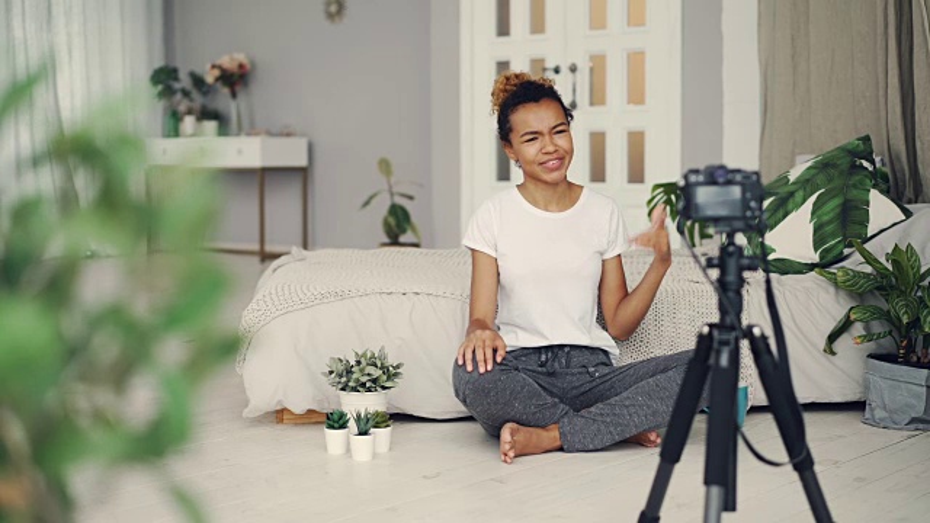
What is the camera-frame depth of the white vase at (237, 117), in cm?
824.2
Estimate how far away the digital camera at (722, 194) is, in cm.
164.9
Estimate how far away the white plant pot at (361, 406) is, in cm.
300.0
